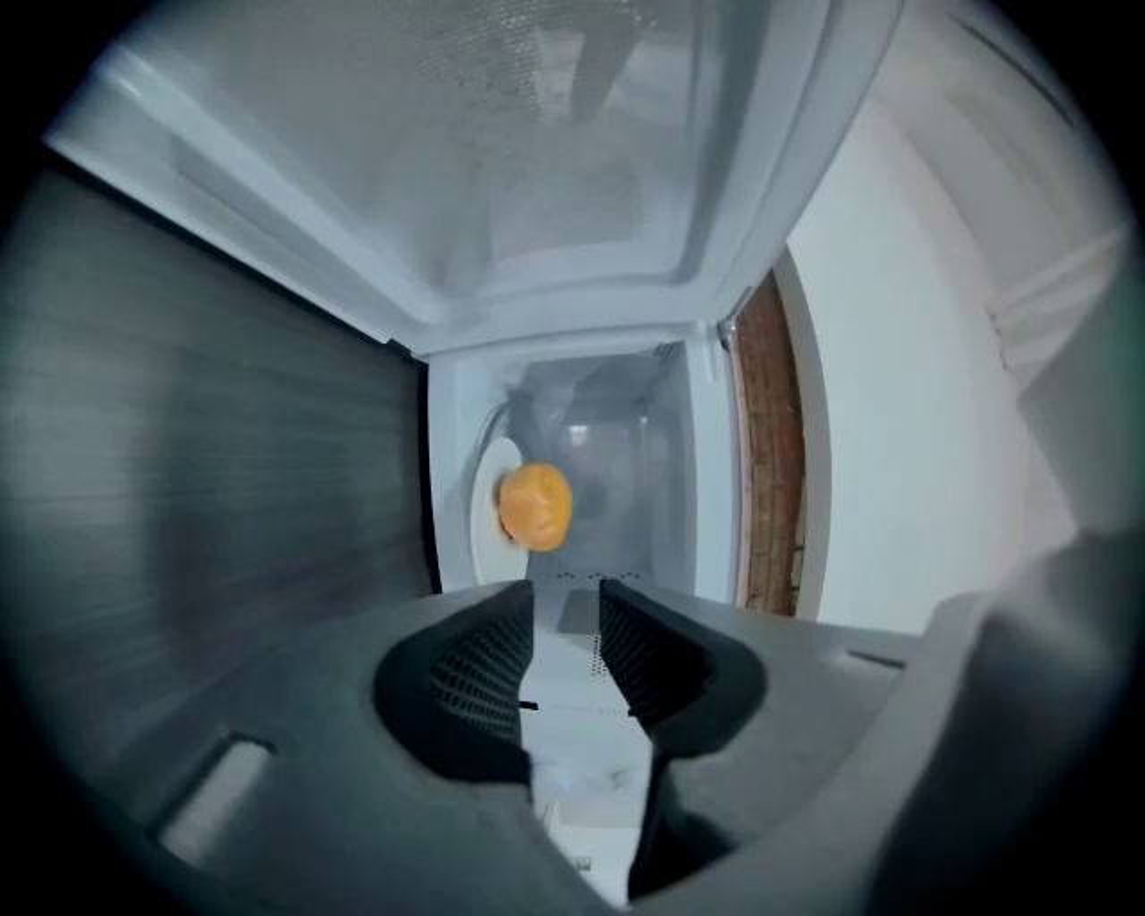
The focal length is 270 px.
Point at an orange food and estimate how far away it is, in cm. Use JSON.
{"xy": [534, 501], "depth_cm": 21.6}
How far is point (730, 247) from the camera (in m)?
0.101
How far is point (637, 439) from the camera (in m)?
0.445
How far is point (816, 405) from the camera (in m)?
0.505
